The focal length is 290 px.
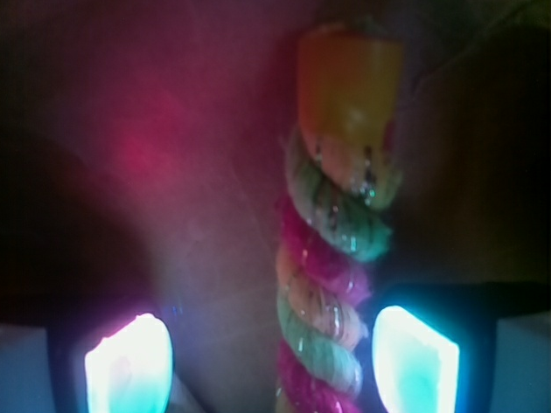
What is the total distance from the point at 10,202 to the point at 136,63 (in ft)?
0.17

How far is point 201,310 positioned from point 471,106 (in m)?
0.09

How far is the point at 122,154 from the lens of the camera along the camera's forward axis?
72mm

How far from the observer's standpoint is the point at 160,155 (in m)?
0.07

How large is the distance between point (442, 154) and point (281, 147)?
0.04 metres

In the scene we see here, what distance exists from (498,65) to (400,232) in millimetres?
52

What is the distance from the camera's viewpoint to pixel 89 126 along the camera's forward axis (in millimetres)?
70

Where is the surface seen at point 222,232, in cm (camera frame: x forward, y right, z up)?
(7.7, -1.4, -0.7)

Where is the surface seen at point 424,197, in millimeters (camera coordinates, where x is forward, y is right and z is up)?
(77, 39, 2)

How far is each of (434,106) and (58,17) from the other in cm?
9.7

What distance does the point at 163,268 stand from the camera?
78mm

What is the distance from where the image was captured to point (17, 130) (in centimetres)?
6.8

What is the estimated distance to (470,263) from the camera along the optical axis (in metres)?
0.08

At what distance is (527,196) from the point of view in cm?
7.8

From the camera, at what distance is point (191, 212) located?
0.249 ft

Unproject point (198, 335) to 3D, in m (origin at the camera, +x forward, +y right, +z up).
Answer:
(0.081, -0.022, -0.037)

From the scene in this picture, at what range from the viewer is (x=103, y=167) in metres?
0.07

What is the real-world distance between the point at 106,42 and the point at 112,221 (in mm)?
45
